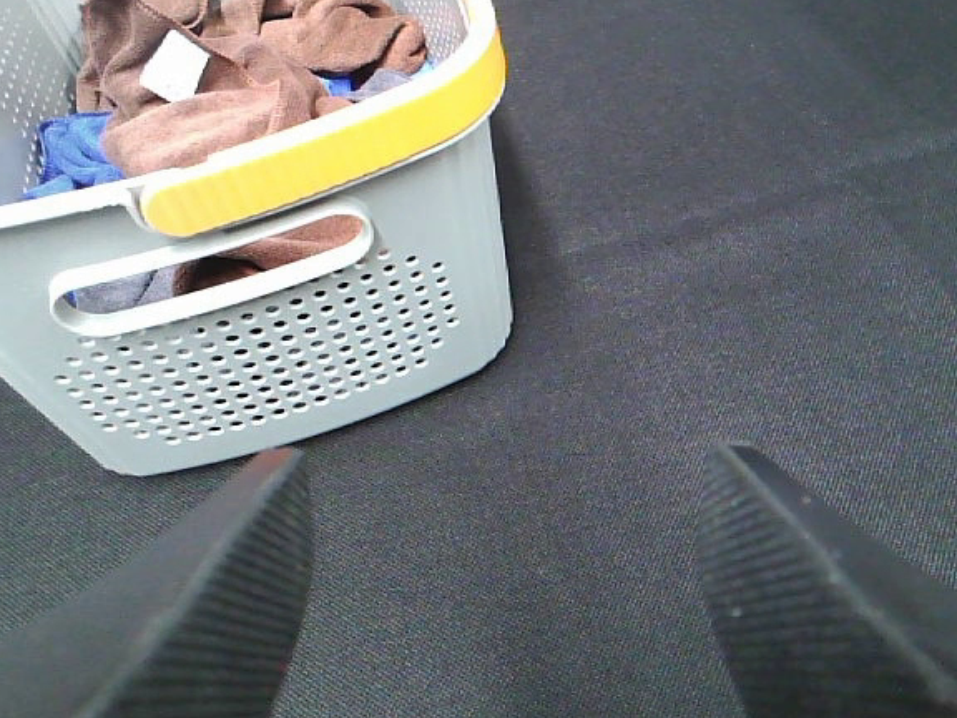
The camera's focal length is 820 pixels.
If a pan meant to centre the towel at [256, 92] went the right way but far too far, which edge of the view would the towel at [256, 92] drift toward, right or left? right
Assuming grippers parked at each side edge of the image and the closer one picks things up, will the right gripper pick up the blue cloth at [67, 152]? no
